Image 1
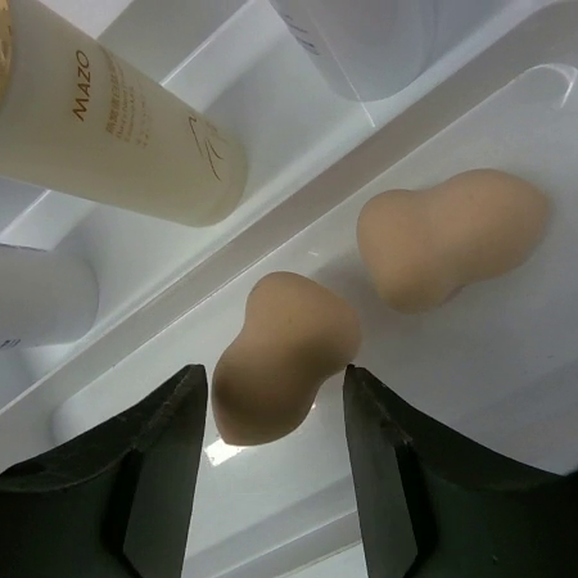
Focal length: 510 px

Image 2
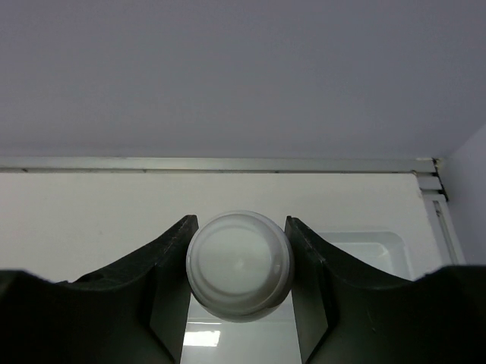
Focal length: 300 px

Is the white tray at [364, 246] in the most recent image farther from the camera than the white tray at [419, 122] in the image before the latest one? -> Yes
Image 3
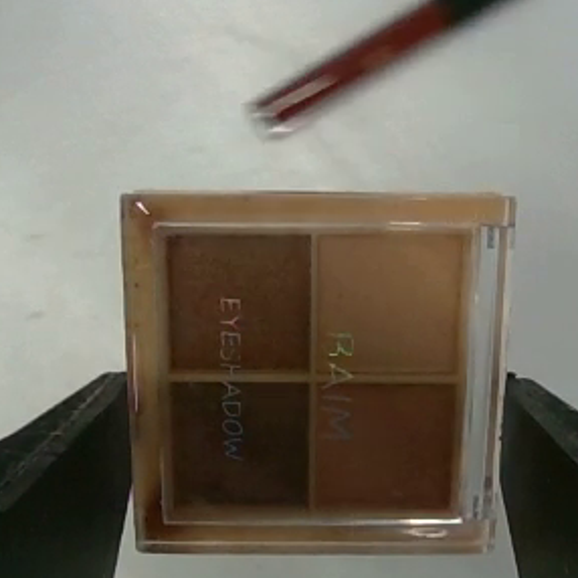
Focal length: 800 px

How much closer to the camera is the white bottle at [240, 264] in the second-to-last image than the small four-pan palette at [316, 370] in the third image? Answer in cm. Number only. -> 4.0
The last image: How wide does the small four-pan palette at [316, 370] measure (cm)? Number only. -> 6.5
